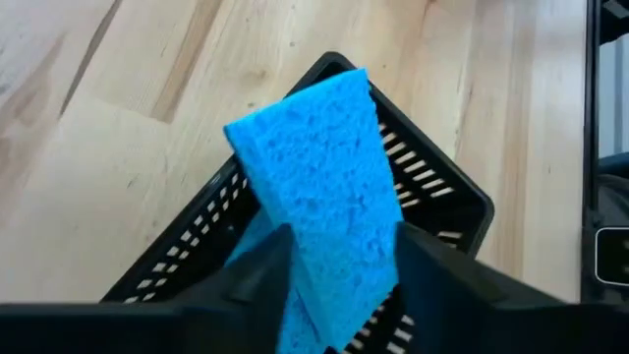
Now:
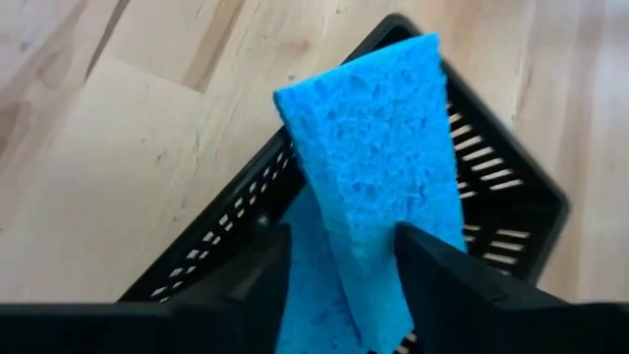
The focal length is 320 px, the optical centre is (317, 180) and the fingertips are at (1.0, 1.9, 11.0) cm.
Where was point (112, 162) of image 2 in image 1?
[88, 188]
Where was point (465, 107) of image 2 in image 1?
[398, 127]
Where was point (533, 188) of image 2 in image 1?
[464, 194]
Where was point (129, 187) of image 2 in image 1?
[104, 209]
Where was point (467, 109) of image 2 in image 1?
[399, 129]
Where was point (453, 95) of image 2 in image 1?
[385, 118]
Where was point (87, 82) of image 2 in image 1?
[62, 118]
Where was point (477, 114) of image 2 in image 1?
[408, 133]
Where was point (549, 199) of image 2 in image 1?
[478, 203]
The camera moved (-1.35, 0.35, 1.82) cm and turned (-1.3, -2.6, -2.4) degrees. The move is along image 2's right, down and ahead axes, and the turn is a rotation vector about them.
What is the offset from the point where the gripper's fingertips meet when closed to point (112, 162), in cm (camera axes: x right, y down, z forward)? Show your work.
Match in image 1: (88, 188)
Lens distortion: small
Corrected for the turn = (88, 188) rotated by (1.3, 2.6, 2.4) degrees = (109, 172)
Shift in y = 172 − 162 = 10 px
Pixels from centre = 172 − 180 = -8 px
Depth = (focal length × move down − pixels from centre × move ahead) / shift = (320 × 0.35 − (-8) × 1.82) / 10 = (112 − (-14.56)) / 10 = 126.56 / 10 = 12.7 cm
Right of the camera = (x − centre x) × depth / focal length = (112 − 317) × 12.7 / 320 = -8.1 cm
Down from the camera = (y − centre y) × depth / focal length = (162 − 180) × 12.7 / 320 = -0.7 cm
Offset = (right, down, depth) − fingertips = (-8.1, -0.7, 12.7) − (1.0, 1.9, 11.0) = (-9.1, -2.6, 1.7) cm
Between the fingers? no
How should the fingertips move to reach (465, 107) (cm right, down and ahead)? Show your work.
Match in image 1: (398, 127)
Lens distortion: small
Corrected for the turn = (398, 127) rotated by (1.3, 2.6, 2.4) degrees = (416, 123)
Shift in x = 416 − 465 = -49 px
Pixels from centre = 416 − 317 = 99 px
Depth = (focal length × move right − pixels from centre × move ahead) / shift = (320 × (-1.35) − 99 × 1.82) / (-49) = (-432 − 180.18) / (-49) = -612.18 / (-49) = 12.5 cm
Right of the camera = (x − centre x) × depth / focal length = (465 − 317) × 12.5 / 320 = 5.8 cm
Down from the camera = (y − centre y) × depth / focal length = (107 − 180) × 12.5 / 320 = -2.9 cm
Offset = (right, down, depth) − fingertips = (5.8, -2.9, 12.5) − (1.0, 1.9, 11.0) = (4.8, -4.8, 1.5) cm
Between the fingers? no
